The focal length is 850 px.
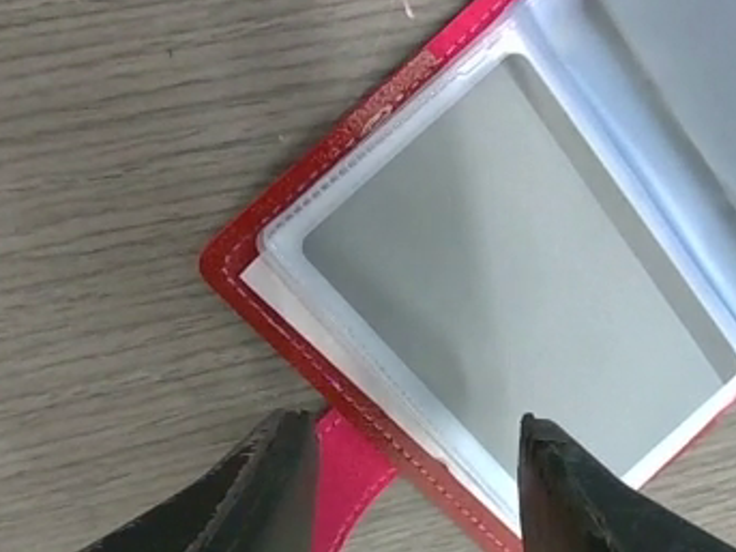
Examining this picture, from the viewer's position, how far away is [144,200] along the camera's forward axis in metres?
0.157

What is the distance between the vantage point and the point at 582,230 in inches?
6.46

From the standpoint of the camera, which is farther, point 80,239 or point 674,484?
point 674,484

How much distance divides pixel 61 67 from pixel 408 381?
8.4 centimetres

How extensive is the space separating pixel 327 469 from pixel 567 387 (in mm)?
52

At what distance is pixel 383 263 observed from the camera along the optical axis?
0.165 meters

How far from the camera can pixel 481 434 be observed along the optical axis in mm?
170

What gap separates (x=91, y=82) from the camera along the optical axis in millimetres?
151

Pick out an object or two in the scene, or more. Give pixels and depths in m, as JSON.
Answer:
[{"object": "grey credit card", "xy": [507, 280], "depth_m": 0.165}]

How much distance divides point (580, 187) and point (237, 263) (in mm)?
67

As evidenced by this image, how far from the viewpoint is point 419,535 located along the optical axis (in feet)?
0.595

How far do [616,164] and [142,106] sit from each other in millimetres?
88

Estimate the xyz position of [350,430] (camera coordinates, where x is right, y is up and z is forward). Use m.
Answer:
(-0.003, -0.031, 0.170)

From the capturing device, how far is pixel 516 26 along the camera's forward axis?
0.155 meters

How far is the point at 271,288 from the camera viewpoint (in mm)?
163

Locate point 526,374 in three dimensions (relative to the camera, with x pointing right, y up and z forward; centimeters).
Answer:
(3.2, -2.0, 16.8)
